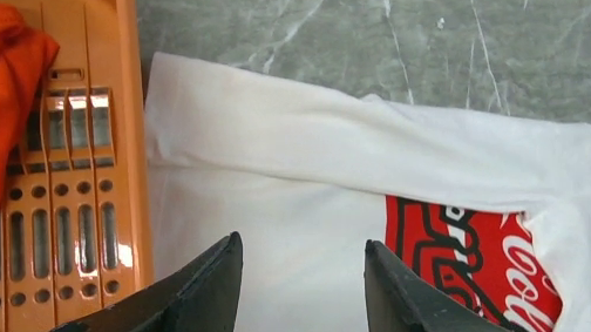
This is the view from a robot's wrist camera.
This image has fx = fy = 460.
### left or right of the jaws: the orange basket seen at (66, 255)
Left

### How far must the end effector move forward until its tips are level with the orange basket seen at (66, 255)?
0.099 metres

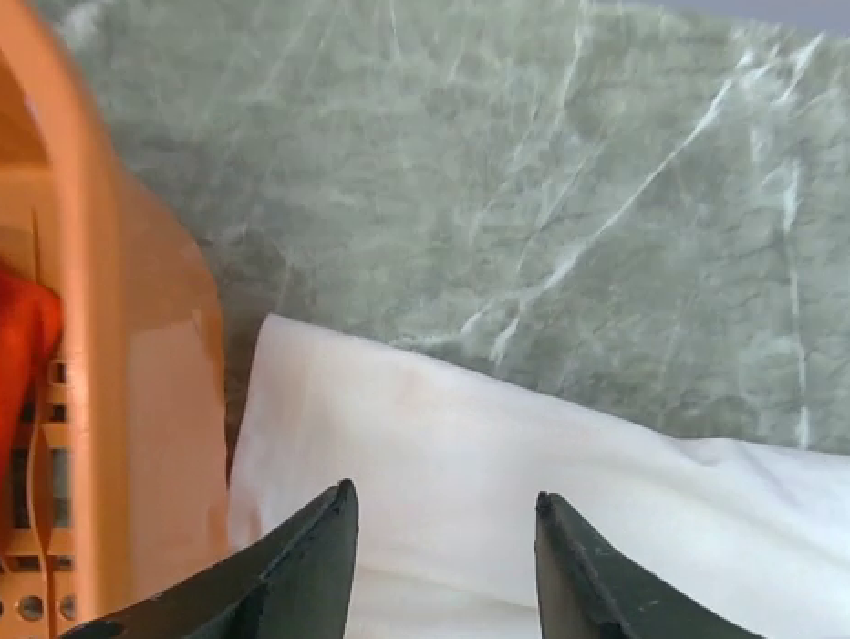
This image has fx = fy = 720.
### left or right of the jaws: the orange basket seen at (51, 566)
Left

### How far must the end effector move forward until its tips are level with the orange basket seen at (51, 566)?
0.049 metres

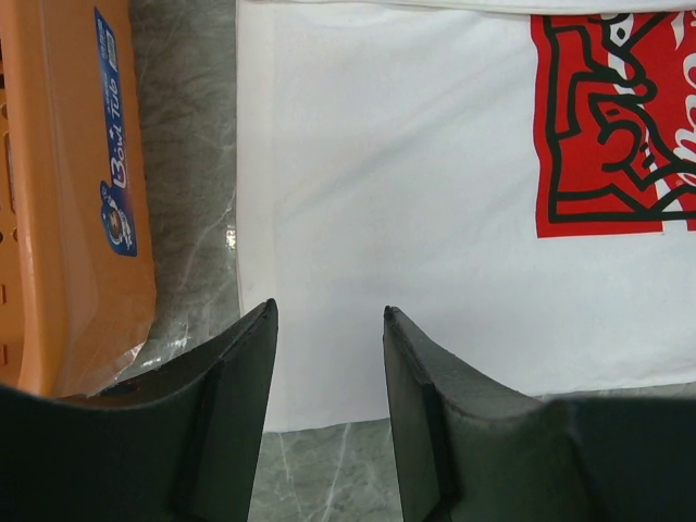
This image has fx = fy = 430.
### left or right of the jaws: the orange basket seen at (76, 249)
Left

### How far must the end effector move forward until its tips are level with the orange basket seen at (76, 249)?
0.030 metres

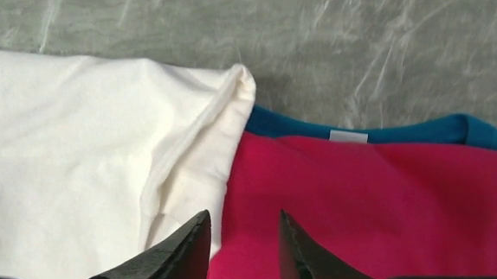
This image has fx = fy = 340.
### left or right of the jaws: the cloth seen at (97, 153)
Left

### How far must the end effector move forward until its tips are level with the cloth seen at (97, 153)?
0.077 metres

